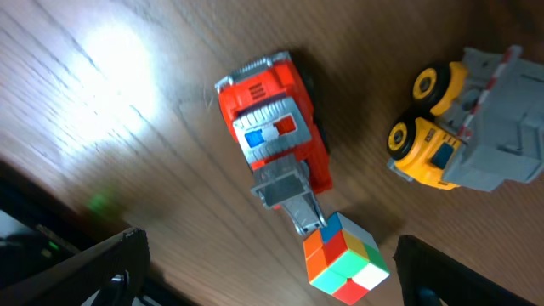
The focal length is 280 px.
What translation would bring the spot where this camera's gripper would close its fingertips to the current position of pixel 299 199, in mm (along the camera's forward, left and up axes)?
(58, -17, 9)

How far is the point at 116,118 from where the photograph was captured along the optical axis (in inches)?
8.78

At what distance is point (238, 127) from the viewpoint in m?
0.159

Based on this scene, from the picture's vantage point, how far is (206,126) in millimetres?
226

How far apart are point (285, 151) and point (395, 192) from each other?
0.481 ft

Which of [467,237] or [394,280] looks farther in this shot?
[394,280]

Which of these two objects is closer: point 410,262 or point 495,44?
point 410,262

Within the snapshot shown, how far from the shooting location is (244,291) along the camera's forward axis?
31.0 cm

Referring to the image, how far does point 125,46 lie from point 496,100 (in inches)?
9.50

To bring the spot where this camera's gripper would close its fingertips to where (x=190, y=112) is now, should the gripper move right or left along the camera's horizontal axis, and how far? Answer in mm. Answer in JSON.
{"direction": "left", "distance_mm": 63}

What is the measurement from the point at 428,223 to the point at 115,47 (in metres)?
0.313

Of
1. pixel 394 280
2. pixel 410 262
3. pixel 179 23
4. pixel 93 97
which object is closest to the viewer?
pixel 410 262

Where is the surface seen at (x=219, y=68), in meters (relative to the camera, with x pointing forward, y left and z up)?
(0.206, 0.037, 0.062)

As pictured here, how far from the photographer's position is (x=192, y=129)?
22.7 centimetres

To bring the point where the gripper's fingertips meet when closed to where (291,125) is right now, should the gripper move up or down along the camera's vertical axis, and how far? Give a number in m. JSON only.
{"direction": "up", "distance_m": 0.050}

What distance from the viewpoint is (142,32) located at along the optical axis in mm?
195

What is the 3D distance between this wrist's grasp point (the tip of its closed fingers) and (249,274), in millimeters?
226

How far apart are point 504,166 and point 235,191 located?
0.633 ft

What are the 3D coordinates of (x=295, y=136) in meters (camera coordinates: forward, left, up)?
(0.157, -0.015, 0.009)

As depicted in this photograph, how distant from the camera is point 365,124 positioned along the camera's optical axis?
225 millimetres

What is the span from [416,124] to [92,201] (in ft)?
0.939

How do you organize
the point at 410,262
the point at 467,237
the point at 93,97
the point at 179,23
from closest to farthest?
the point at 410,262 → the point at 179,23 → the point at 93,97 → the point at 467,237

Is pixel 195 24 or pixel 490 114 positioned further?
pixel 195 24

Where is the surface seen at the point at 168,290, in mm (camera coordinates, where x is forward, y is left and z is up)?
(309, 114, -156)

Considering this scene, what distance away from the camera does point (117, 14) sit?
0.190 metres

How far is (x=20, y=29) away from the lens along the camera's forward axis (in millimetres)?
195

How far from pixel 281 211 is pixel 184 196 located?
92mm
